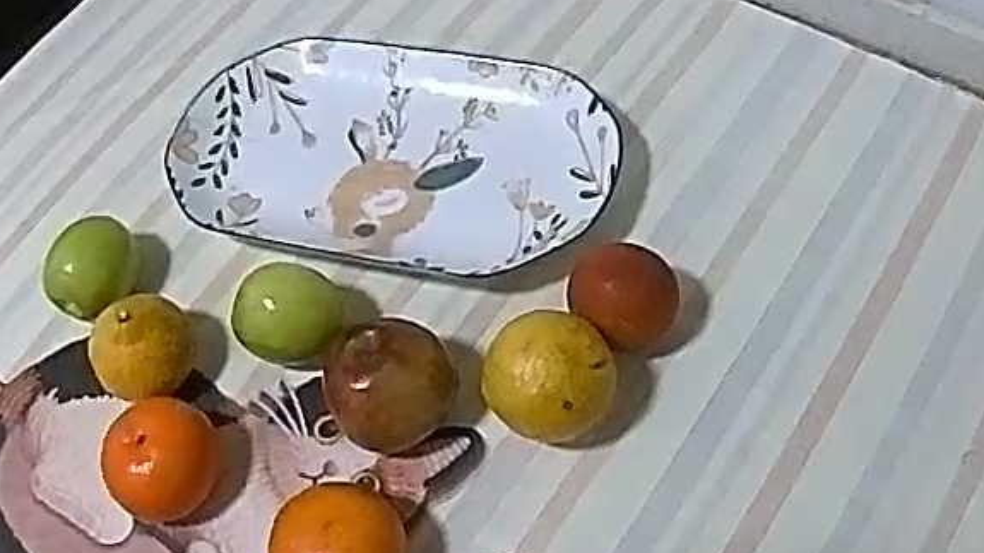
Operator: Would the gripper need to open wider for the lemon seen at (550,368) than for the plate seen at (416,160)?
Robot: No
Operator: Would the lemon take up less room on the table than the plate seen at (416,160)?
Robot: Yes
